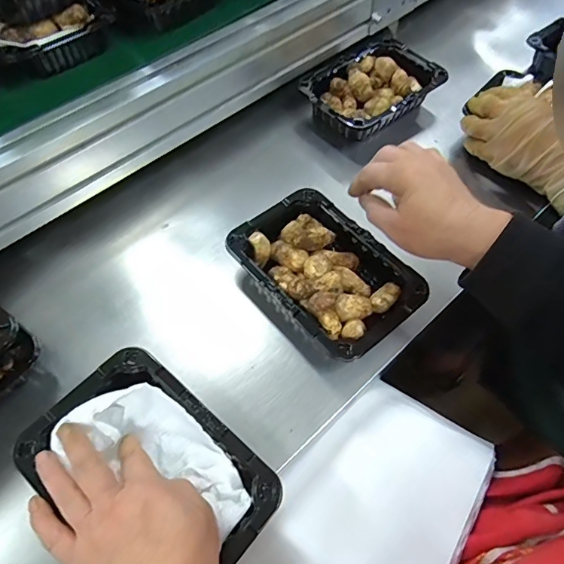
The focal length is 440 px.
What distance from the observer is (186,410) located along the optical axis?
1.208 feet

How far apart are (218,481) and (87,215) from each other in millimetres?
349

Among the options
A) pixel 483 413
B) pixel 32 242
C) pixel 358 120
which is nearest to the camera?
pixel 32 242

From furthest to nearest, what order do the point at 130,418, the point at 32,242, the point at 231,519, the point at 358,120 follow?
the point at 358,120 > the point at 32,242 > the point at 130,418 > the point at 231,519

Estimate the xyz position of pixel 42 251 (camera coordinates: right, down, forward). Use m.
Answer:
(-0.261, -0.033, 0.496)

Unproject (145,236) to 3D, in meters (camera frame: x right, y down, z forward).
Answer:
(-0.171, -0.058, 0.569)

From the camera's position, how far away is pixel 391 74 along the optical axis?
621 mm

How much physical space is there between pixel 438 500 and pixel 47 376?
0.378m

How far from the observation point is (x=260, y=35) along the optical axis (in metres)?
0.524

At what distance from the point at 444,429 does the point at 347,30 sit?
553 millimetres

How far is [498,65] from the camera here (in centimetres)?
91.1

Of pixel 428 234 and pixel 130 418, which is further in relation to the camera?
pixel 130 418

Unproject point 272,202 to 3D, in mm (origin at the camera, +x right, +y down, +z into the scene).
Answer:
(-12, -109, 611)

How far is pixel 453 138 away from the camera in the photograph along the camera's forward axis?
596 mm

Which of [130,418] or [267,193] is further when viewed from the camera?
[267,193]

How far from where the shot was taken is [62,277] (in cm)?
50.1

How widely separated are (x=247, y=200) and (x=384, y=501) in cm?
40.8

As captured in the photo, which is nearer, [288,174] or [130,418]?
[130,418]

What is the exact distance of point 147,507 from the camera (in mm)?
296

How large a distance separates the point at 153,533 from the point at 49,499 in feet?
0.311

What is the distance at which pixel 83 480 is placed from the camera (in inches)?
12.49

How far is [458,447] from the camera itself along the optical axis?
401mm

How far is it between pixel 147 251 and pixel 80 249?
0.253 feet
